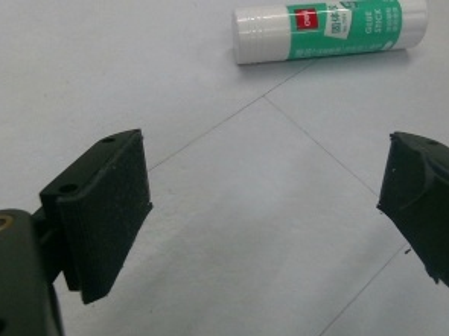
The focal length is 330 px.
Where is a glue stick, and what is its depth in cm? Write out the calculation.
Pixel: (320, 29)
Edges: (233, 36), (426, 23)
Span in the image = √((426 - 233)² + (36 - 23)²) = 193 px
Actual span ≈ 9.5 cm
Depth = focal length × actual span / span in the image = 330 × 9.5 / 193 = 16.2 cm
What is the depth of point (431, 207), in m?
0.081
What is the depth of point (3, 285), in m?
0.053
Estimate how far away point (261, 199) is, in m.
0.138
